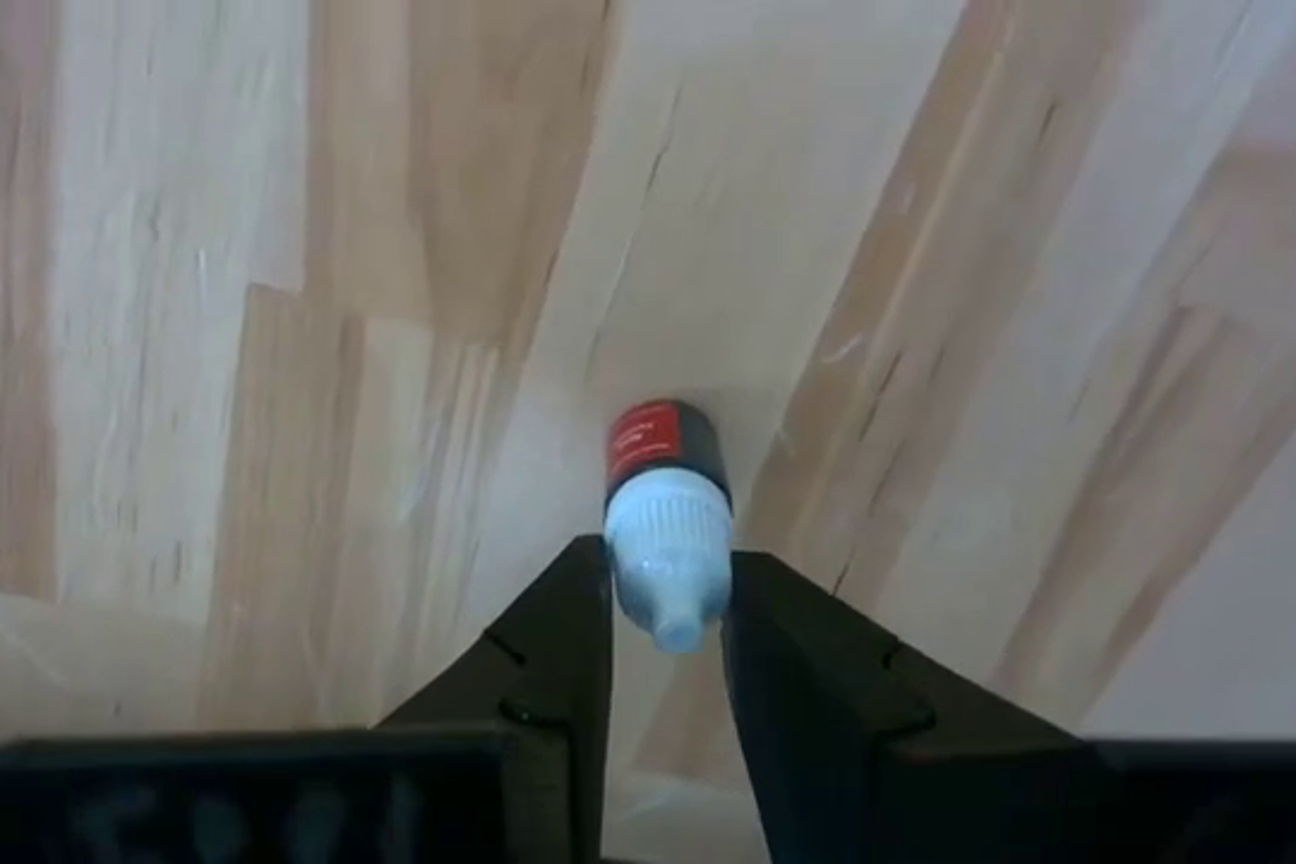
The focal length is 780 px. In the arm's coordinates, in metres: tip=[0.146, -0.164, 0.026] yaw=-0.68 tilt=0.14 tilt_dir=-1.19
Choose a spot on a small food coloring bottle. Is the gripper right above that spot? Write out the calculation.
Small food coloring bottle: at (663, 457)
Going straight down, the gripper lands at: (675, 575)
Gap right in the image ≈ 0.000 m
Gap up in the image ≈ 0.014 m
Image right, in the arm's axes = (cos(yaw), sin(yaw)) = (cos(-0.68), sin(-0.68)) = (0.778, -0.629)
Image up, in the arm's axes = (-sin(yaw), cos(yaw)) = (0.629, 0.778)
Move = gap right · image right + gap up · image up = 0.000 · (0.778, -0.629) + 0.014 · (0.629, 0.778) = (0.009, 0.011) m
New position = tip + move = (0.146, -0.164) + (0.009, 0.011) = (0.155, -0.153) m
Distance to move = √(0.009² + 0.011²) = 0.014 m
Lined up (within 0.02 m)? 0.014 < 0.02, so yes
